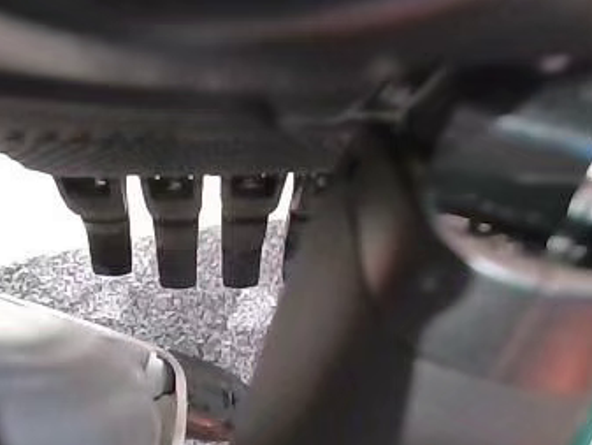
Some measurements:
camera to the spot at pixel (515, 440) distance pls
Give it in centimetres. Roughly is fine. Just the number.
6
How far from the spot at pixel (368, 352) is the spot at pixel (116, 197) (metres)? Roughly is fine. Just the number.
0.09
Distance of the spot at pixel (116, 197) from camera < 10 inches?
yes
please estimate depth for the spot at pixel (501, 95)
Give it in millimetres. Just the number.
58
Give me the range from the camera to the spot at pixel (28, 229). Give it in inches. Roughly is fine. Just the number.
20
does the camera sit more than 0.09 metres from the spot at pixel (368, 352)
no
